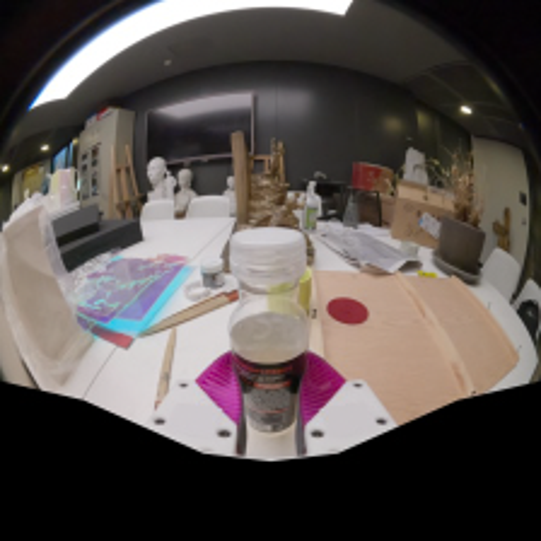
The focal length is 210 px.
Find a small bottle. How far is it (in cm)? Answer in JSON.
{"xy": [269, 324], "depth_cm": 9.5}
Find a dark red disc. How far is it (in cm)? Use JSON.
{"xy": [344, 310], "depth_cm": 41.7}
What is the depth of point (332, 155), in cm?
224.2
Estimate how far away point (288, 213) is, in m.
0.59
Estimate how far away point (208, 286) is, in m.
0.49
